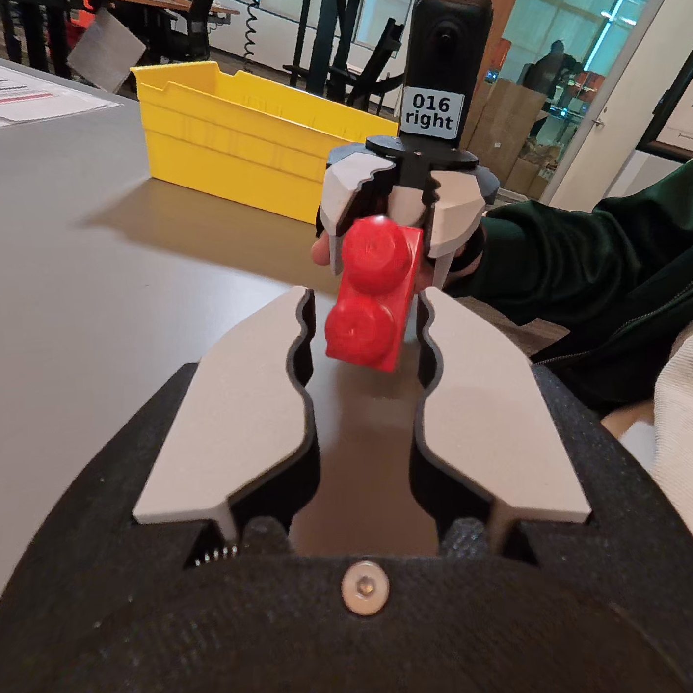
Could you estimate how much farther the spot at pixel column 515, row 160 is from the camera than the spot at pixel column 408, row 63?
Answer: Roughly 3732 mm.
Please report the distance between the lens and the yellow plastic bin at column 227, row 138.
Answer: Roughly 391 mm.
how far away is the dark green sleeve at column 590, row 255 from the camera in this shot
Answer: Roughly 346 mm.
